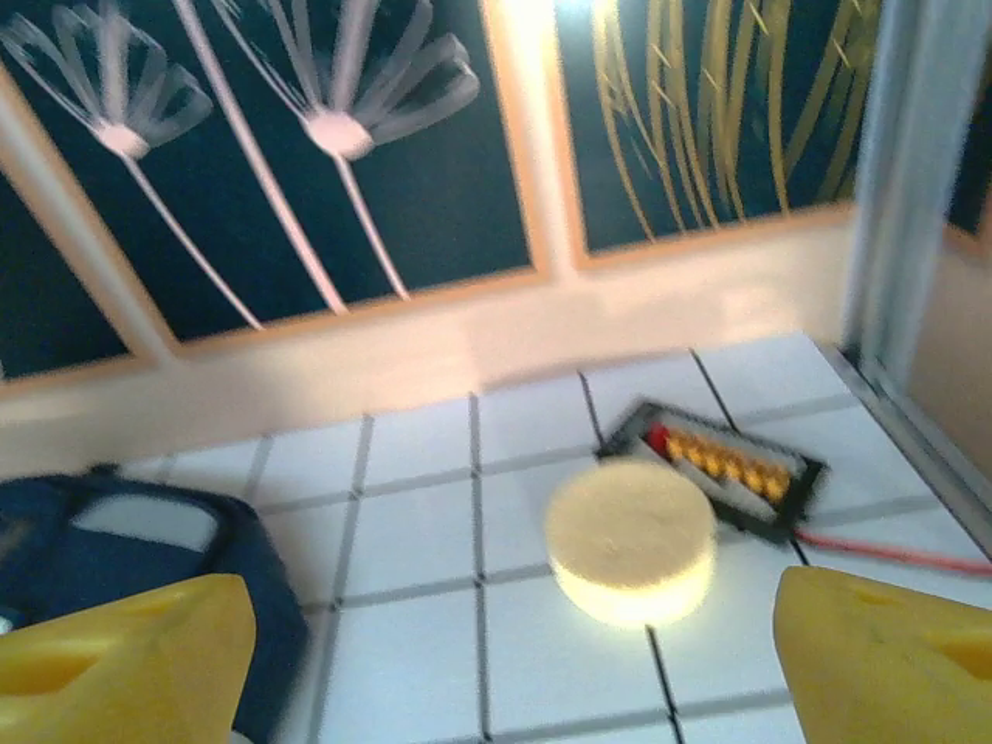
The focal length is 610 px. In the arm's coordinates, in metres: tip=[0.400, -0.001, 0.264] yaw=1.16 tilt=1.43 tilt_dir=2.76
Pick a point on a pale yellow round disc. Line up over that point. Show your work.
Pale yellow round disc: at (631, 540)
Spot straight below the gripper: below the picture
Offset right in the picture ≈ 0.034 m
Offset up in the picture ≈ 0.187 m
Picture right, in the arm's axes = (cos(yaw), sin(yaw)) = (cos(1.16), sin(1.16)) = (0.399, 0.917)
Picture up, in the arm's axes = (-sin(yaw), cos(yaw)) = (-0.917, 0.399)
Move = offset right · picture right + offset up · picture up = 0.034 · (0.399, 0.917) + 0.187 · (-0.917, 0.399) = (-0.158, 0.106) m
Goal = tip + move = (0.400, -0.001) + (-0.158, 0.106) = (0.242, 0.105) m
Distance to move = √((-0.158)² + 0.106²) = 0.190 m
Already lined up (within 0.02 m)? 0.190 ≥ 0.02, so no
